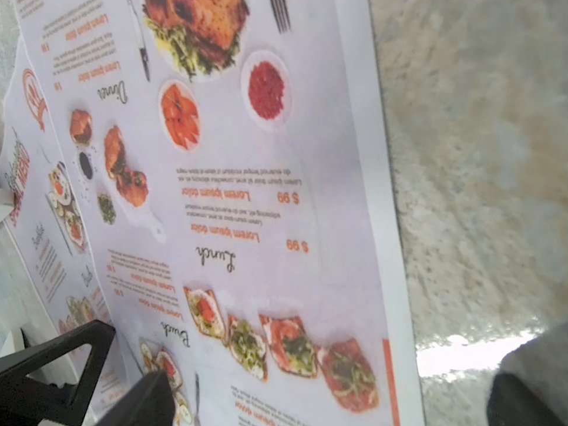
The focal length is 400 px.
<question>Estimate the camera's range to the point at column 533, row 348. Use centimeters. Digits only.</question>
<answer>8.7</answer>
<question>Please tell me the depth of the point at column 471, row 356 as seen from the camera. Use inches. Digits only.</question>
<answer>3.9</answer>
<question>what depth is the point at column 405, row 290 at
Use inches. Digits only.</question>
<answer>4.2</answer>
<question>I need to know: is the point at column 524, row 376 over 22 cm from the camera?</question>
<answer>no</answer>
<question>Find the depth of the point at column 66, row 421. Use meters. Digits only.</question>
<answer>0.293</answer>
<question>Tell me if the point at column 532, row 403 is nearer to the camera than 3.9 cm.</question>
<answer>no</answer>
